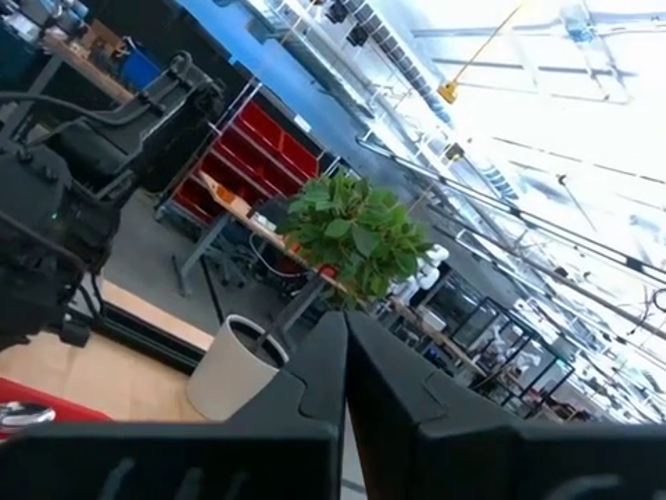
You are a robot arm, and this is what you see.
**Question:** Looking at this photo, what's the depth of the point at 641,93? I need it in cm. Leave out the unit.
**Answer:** 377.1

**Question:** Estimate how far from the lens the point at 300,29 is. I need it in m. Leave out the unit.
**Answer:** 4.631

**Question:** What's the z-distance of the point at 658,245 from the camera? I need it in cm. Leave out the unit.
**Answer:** 481.3

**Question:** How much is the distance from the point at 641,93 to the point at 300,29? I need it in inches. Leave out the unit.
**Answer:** 122.0

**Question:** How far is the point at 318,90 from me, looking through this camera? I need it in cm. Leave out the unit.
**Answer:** 498.2

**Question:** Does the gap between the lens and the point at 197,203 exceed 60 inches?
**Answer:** Yes.

